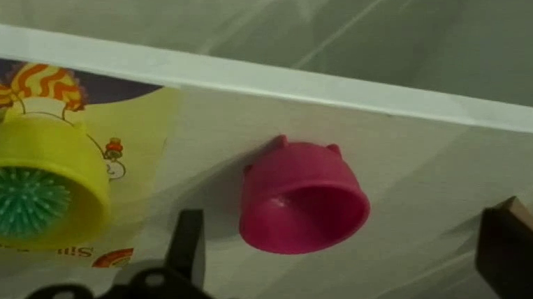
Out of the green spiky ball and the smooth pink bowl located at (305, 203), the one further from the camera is the smooth pink bowl.
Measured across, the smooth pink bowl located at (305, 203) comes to 56mm.
